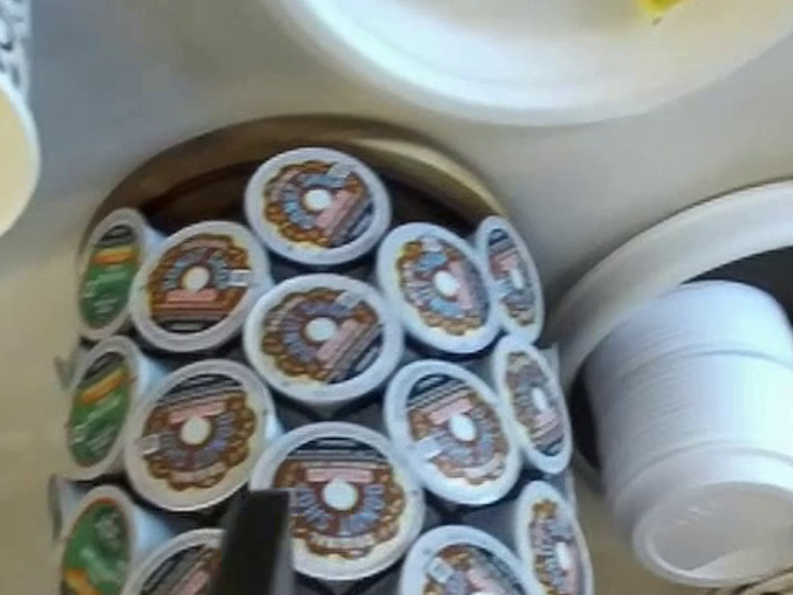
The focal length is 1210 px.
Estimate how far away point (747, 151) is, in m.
0.488
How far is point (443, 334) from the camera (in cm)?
41.0
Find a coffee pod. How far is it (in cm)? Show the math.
Pixel: (318, 210)
Edges: (243, 207), (389, 207)
Span in the image = 389 - 243 = 146 px
True span ~ 5.1 cm
Depth = focal length * true span / span in the image = 1210 * 5.1 / 146 = 42.3 cm
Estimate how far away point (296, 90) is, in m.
0.451
